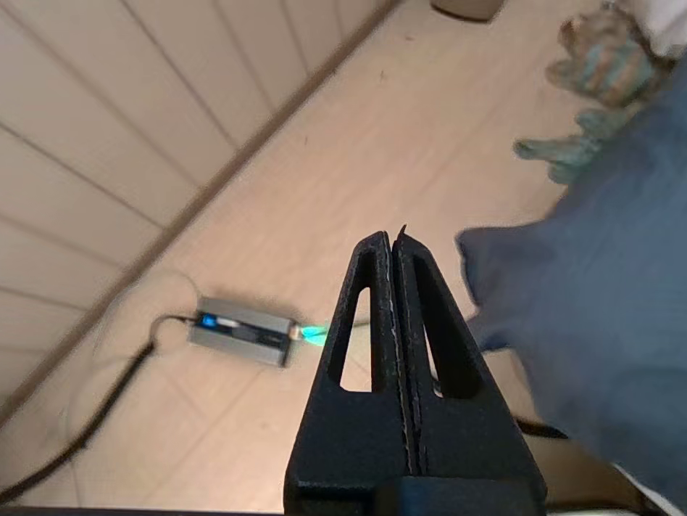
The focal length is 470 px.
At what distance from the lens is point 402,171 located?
117.3 cm

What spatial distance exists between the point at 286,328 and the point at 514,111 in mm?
762

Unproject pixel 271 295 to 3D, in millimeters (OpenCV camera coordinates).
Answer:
(-177, 93, 1149)

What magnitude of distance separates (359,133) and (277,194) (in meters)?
0.265

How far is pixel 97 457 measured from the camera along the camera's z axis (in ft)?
3.685

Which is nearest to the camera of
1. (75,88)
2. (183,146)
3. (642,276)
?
(642,276)

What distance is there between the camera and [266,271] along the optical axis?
1.171 m

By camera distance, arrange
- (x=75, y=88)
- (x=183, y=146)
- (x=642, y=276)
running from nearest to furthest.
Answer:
(x=642, y=276)
(x=75, y=88)
(x=183, y=146)

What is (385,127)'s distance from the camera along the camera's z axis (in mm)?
1221

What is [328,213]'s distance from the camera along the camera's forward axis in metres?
1.183

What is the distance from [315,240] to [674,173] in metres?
0.845

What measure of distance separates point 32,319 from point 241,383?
1.671ft

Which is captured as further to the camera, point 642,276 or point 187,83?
point 187,83

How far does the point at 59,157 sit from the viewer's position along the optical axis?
0.893 meters

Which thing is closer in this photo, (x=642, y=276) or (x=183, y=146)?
(x=642, y=276)

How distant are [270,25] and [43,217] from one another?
0.630 meters

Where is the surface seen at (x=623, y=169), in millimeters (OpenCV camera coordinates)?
(257, -81, 427)

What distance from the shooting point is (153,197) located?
112.5 centimetres

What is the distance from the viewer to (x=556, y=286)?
1.417ft

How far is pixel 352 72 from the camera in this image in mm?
1294

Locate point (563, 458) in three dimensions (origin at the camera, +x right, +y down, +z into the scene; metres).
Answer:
(0.358, 0.327, 0.750)

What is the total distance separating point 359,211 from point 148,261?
57.7 centimetres
